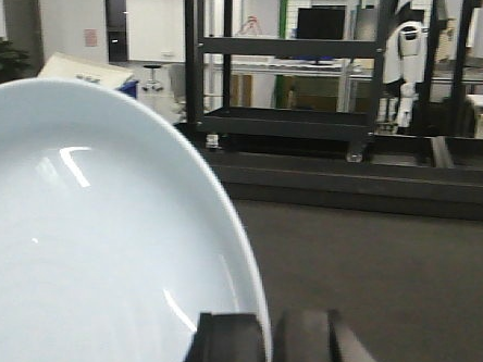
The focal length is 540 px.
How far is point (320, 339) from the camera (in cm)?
10.0
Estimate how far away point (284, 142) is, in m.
2.051
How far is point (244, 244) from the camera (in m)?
0.148
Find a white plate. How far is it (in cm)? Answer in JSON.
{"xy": [81, 236], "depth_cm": 18.5}
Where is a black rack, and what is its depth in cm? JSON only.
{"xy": [354, 127], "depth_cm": 181.5}
